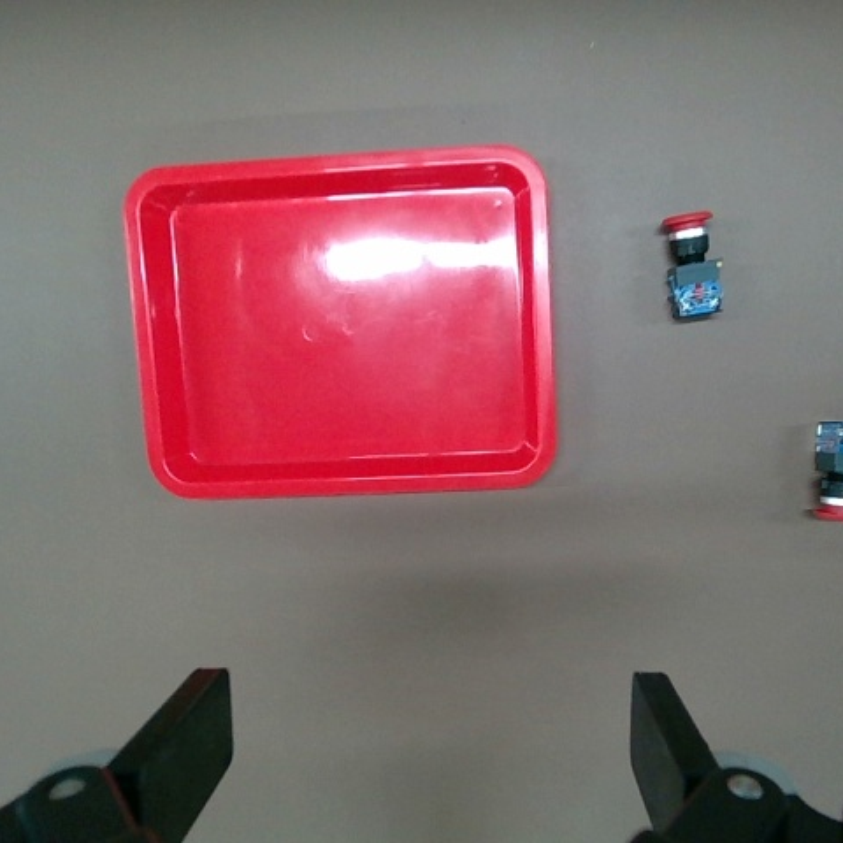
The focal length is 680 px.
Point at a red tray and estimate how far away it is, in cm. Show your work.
Position in the image: (155, 336)
Edge pixels: (135, 333), (551, 315)
Apparent size = √((551 − 135)² + (333 − 315)²) = 416 px
Actual size ≈ 32.9 cm
Depth = focal length × actual size / apparent size = 680 × 32.9 / 416 = 53.8 cm
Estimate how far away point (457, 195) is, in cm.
54.2
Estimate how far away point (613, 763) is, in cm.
59.2
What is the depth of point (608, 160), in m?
0.535
